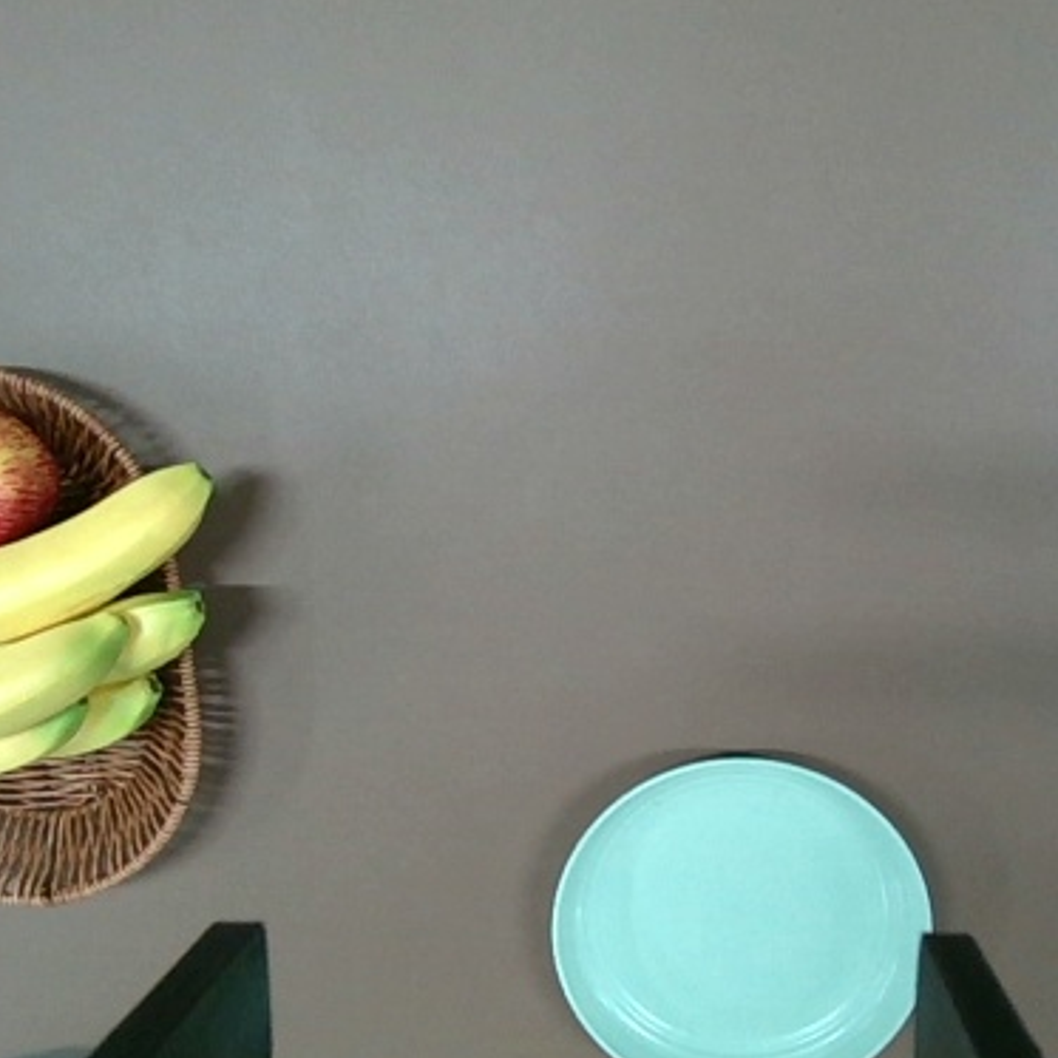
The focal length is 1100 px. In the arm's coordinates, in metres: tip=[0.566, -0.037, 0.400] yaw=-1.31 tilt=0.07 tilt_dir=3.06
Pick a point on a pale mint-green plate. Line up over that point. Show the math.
Pale mint-green plate: at (741, 906)
Spot straight below the gripper: (662, 582)
Gap right in the picture ≈ 0.039 m
Gap up in the picture ≈ -0.178 m
Picture right, in the arm's axes = (cos(yaw), sin(yaw)) = (cos(-1.31), sin(-1.31)) = (0.258, -0.966)
Picture up, in the arm's axes = (-sin(yaw), cos(yaw)) = (0.966, 0.258)
Move = gap right * picture right + gap up * picture up = 0.039 * (0.258, -0.966) + (-0.178) * (0.966, 0.258) = (-0.162, -0.084) m
New position = tip + move = (0.566, -0.037) + (-0.162, -0.084) = (0.404, -0.121) m
Length of the move = sqrt((-0.162)^2 + (-0.084)^2) = 0.182 m
Lined up already (within 0.02 m)? 0.182 >= 0.02, so no
